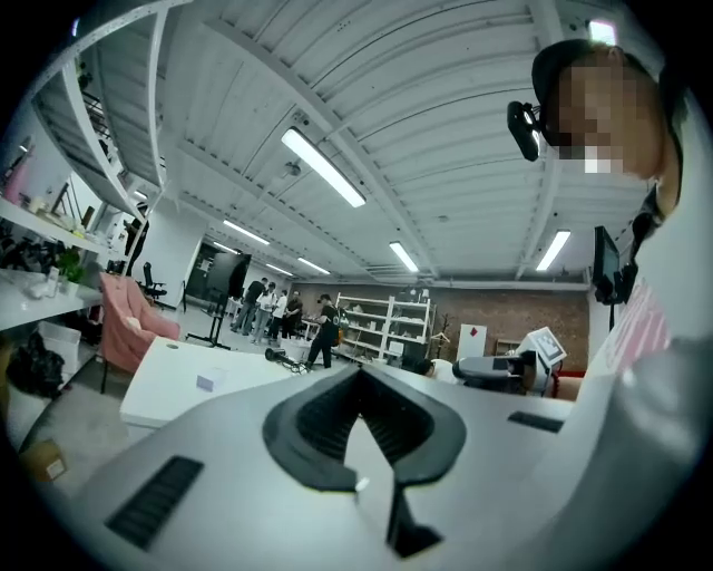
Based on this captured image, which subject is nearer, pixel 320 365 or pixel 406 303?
pixel 320 365

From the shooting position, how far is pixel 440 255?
343.0 cm

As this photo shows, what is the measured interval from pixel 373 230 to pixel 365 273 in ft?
7.044

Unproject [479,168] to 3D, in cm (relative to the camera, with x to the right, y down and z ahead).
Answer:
(134.8, -126.1, 140.0)

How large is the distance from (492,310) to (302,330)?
19.492 ft

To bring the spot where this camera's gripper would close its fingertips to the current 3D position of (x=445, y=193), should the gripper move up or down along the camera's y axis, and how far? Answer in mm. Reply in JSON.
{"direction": "up", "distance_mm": 1220}

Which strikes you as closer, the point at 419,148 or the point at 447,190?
the point at 419,148

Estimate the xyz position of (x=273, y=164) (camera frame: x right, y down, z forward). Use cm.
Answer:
(-119.5, -167.2, 193.2)

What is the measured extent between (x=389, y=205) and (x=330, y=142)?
1.064 m

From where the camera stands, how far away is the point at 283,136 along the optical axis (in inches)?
46.44

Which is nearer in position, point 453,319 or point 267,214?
point 267,214

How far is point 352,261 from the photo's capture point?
14.340 feet

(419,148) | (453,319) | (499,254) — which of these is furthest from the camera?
(453,319)

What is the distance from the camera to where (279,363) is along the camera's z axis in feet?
2.752

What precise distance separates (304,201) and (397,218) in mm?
1612

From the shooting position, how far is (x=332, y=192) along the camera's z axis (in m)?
2.355

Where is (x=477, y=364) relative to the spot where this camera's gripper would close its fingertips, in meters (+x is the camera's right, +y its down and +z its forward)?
(0.168, 0.067, 0.092)

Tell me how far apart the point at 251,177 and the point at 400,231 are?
2.765 meters

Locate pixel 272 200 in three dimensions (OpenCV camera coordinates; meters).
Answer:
(-1.523, -1.468, 2.618)

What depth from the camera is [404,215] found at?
92.02 inches

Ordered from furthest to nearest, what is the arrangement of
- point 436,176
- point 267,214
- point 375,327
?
point 375,327, point 267,214, point 436,176

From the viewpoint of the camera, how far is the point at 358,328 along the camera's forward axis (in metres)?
4.683

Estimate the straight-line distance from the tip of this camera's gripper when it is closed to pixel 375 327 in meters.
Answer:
4.667

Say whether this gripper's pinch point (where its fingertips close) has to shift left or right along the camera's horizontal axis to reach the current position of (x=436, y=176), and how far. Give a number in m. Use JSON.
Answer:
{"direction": "right", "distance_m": 0.928}

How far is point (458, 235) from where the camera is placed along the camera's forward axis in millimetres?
2625

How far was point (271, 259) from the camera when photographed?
193.26 inches

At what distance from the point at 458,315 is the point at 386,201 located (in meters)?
3.262
